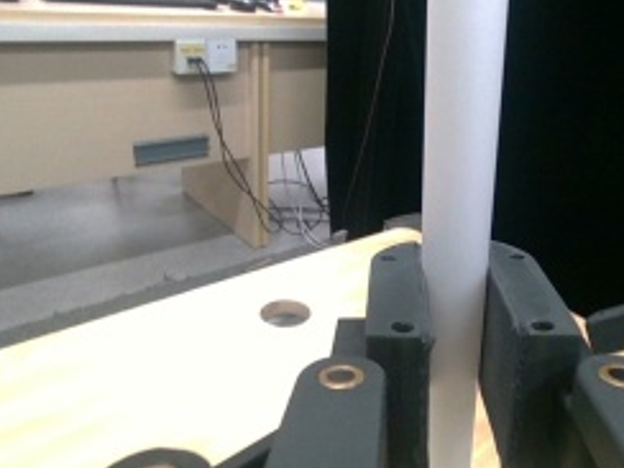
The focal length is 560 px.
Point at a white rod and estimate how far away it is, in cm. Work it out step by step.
Location: (446, 152)
Edges: (424, 255), (488, 260)
Span in the image = sqrt((488 - 424)**2 + (260 - 255)**2) = 64 px
Real span ~ 1.1 cm
Depth = focal length * real span / span in the image = 560 * 1.1 / 64 = 9.6 cm
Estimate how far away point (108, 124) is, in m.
1.398
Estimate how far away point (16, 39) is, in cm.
118.3
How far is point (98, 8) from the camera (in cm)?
137.3
